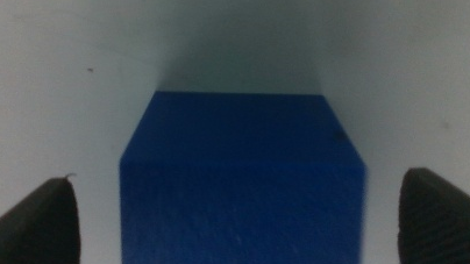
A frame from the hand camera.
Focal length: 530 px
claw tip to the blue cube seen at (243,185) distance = 1.4 cm
